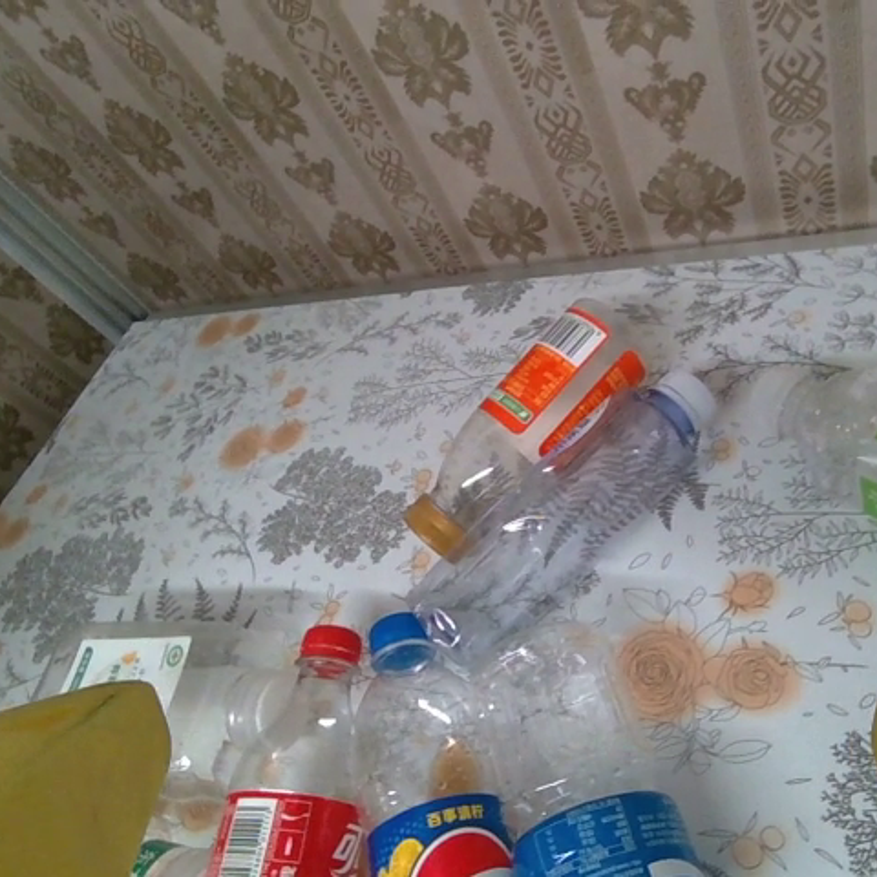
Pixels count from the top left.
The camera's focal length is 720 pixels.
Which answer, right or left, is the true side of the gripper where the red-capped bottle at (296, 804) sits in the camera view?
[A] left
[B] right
A
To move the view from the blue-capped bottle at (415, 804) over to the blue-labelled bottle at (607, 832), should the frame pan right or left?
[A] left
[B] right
B
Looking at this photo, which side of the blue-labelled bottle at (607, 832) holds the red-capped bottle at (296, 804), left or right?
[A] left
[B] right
A
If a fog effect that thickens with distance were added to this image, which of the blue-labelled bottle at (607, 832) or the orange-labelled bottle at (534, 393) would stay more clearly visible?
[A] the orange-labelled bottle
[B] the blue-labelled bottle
B
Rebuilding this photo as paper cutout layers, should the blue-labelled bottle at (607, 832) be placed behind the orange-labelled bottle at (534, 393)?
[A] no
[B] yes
A
